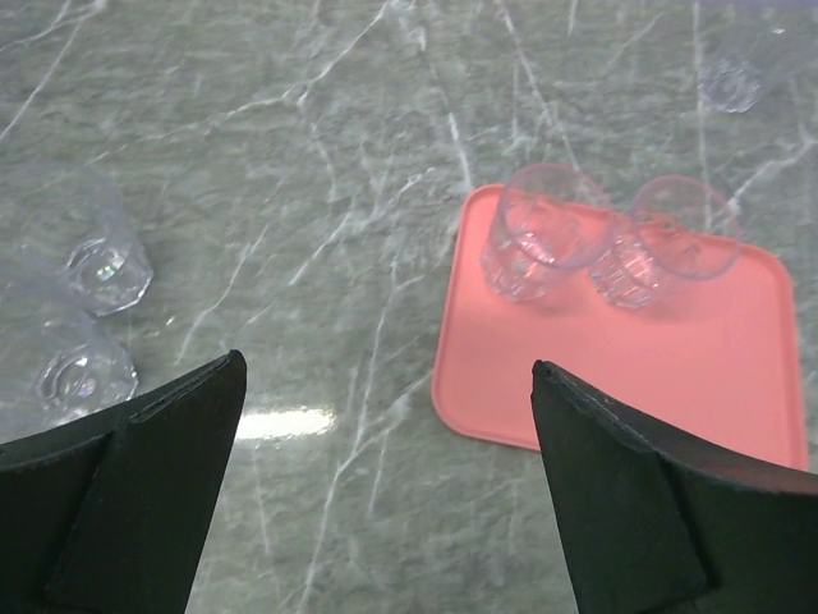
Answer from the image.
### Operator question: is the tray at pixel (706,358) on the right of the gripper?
Yes

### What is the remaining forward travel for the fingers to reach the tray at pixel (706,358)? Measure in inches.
Approx. 6.3 in

